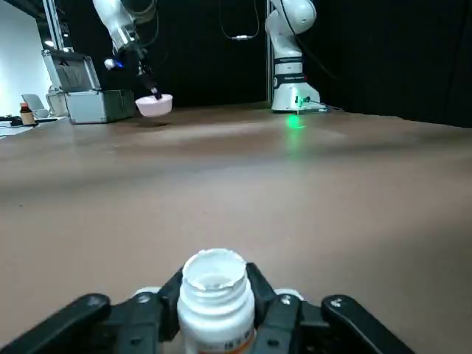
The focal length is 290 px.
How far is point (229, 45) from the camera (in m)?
1.69
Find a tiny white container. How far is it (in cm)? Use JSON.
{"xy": [215, 306], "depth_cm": 10.8}
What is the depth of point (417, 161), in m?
0.43
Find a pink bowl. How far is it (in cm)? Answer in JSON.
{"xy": [151, 107], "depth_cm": 88.4}
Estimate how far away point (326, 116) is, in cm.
96.8
